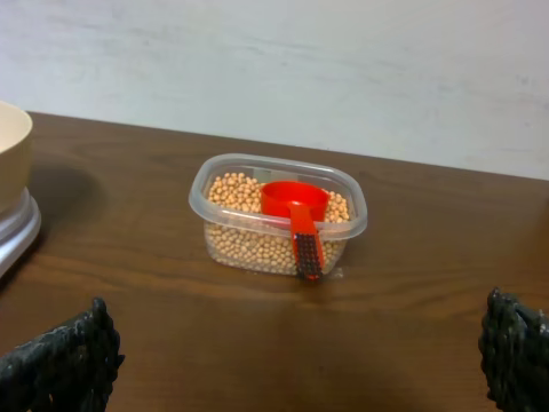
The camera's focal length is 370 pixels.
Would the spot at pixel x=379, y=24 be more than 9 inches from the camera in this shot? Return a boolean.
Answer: True
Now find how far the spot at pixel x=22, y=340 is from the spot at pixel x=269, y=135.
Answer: The distance separating the spot at pixel x=269, y=135 and the spot at pixel x=22, y=340 is roughly 17.2 inches.
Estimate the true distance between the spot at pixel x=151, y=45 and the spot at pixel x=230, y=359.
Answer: The real-world distance between the spot at pixel x=151, y=45 and the spot at pixel x=230, y=359 is approximately 17.8 inches.
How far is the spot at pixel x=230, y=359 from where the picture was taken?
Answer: Relative to the camera, the spot at pixel x=230, y=359 sits at a depth of 10.6 inches.
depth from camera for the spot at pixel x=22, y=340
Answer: Along the camera's viewing axis, the spot at pixel x=22, y=340 is 10.4 inches out.
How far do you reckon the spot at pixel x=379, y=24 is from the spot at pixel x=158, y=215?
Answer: The 3D distance between the spot at pixel x=379, y=24 and the spot at pixel x=158, y=215 comes to 16.1 inches.
